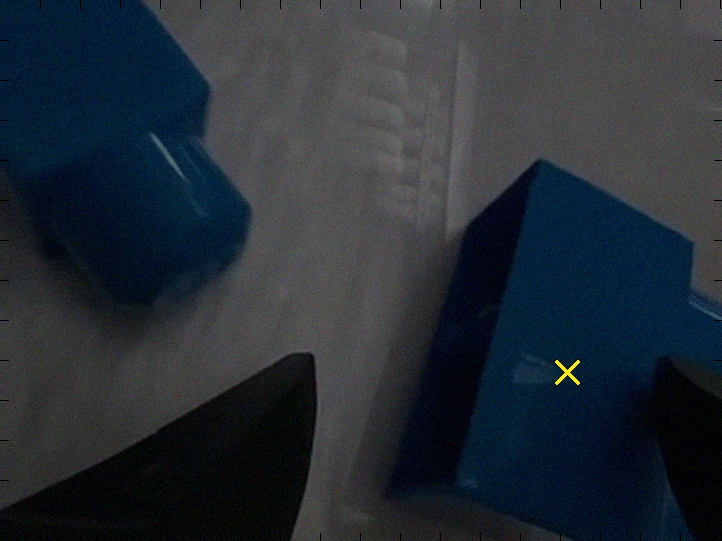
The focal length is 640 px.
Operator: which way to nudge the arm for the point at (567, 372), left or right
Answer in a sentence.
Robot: With the gripper as reference, the point at (567, 372) sits to the right.
